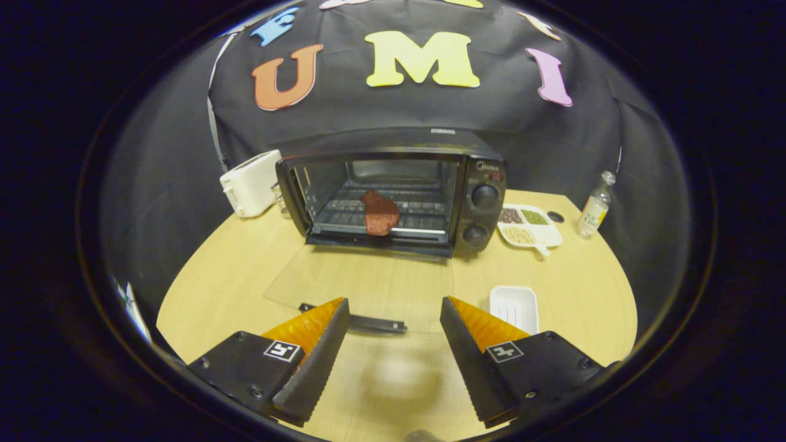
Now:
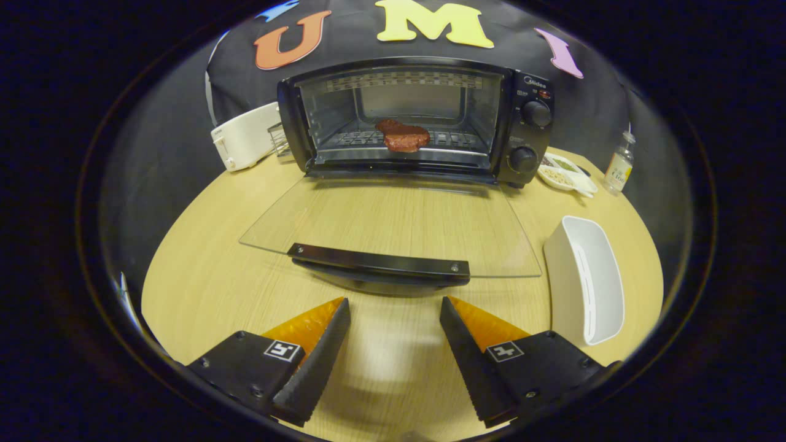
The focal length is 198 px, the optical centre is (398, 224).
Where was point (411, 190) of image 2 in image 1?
[385, 259]
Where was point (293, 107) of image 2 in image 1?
[290, 187]
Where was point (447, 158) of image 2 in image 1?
[413, 235]
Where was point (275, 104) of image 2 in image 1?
[275, 158]
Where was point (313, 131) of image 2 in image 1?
[309, 206]
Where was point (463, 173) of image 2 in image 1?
[426, 246]
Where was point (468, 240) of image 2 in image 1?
[421, 306]
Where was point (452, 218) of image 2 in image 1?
[412, 285]
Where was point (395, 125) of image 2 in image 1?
[376, 199]
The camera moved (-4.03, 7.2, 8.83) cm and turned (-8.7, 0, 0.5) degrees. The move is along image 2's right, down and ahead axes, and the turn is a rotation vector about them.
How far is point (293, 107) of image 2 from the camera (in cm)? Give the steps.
In image 1: (290, 187)
Lens distortion: too large to triangulate
Depth ≈ 19.4 cm
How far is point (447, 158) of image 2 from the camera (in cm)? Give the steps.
In image 1: (413, 235)
Lens distortion: too large to triangulate
Depth ≈ 25.1 cm
